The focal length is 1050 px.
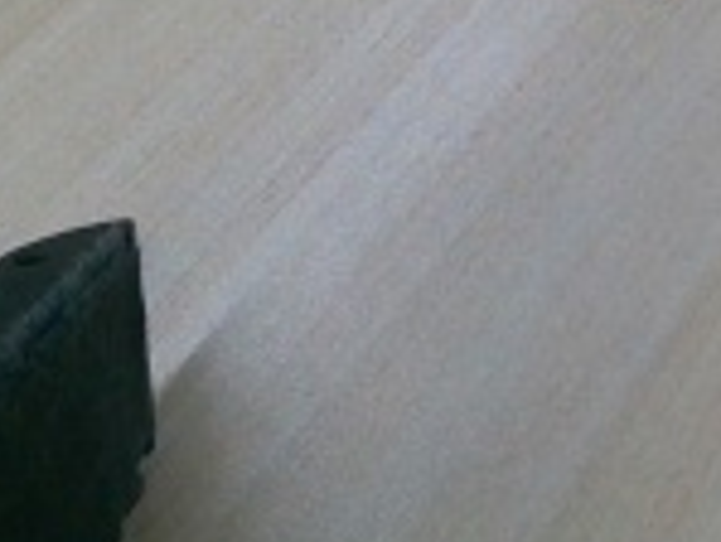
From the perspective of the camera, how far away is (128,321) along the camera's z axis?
8.7cm

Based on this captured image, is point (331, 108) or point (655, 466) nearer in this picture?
point (655, 466)

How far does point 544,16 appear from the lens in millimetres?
125

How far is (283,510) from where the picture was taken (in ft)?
0.337

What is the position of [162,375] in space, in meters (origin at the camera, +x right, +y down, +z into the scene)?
(-0.020, 0.010, 0.110)

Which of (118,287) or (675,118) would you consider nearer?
(118,287)

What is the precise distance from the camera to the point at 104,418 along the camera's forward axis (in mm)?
82

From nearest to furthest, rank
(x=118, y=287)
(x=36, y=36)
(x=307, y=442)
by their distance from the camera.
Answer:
(x=118, y=287) → (x=307, y=442) → (x=36, y=36)

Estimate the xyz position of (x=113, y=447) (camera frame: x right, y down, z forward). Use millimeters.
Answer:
(-19, 14, 84)

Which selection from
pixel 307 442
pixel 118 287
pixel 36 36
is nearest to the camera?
pixel 118 287

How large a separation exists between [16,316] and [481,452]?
0.158 feet

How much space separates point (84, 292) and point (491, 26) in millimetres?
66

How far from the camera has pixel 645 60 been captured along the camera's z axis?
121mm

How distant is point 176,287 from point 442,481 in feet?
0.115

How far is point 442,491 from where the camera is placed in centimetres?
10.2

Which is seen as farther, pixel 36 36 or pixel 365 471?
pixel 36 36

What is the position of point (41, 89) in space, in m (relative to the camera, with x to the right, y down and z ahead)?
(-0.037, -0.021, 0.126)

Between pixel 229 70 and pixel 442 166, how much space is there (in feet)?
0.094

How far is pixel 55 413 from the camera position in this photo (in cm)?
7.4

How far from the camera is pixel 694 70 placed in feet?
0.392

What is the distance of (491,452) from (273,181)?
3.9cm

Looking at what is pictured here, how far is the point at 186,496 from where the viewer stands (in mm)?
104

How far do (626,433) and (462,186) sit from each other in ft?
0.106
